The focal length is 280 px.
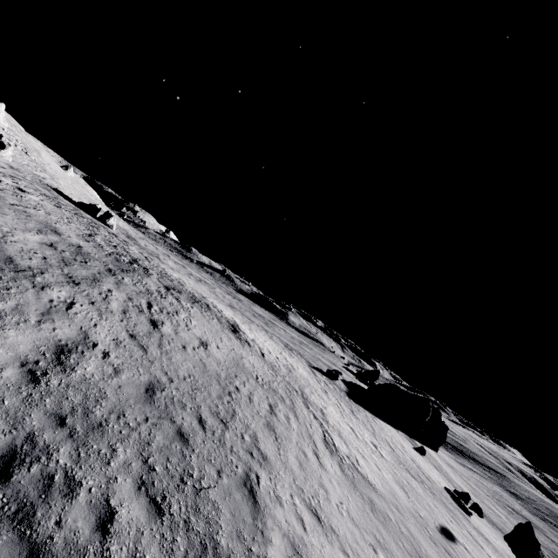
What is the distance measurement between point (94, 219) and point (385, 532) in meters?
45.7

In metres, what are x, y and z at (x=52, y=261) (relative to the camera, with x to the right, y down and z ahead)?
(-9.67, -0.73, 11.93)

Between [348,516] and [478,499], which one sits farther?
[478,499]

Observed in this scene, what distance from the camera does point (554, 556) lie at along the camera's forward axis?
1629 inches

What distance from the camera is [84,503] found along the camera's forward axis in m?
5.07

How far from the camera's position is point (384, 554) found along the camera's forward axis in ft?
34.4

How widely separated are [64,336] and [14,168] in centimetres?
3672

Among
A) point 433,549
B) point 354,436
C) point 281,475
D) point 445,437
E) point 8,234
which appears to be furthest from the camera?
point 445,437

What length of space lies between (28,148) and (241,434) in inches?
2626

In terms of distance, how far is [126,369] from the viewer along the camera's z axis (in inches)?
352

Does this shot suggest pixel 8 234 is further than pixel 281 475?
Yes

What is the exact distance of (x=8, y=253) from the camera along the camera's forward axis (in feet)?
32.8

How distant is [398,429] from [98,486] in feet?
156

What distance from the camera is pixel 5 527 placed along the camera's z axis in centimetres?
419

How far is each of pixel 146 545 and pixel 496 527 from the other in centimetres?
5061

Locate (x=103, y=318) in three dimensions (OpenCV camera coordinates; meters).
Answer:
(-6.66, 1.50, 10.57)

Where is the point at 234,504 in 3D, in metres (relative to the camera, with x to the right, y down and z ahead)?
(-1.13, 5.81, 7.19)

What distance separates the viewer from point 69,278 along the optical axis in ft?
37.7

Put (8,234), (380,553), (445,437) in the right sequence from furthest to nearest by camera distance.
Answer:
(445,437), (8,234), (380,553)

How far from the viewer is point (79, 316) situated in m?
9.58

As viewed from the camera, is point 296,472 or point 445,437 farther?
point 445,437

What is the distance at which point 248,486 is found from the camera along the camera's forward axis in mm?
8062

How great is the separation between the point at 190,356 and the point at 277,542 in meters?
7.63
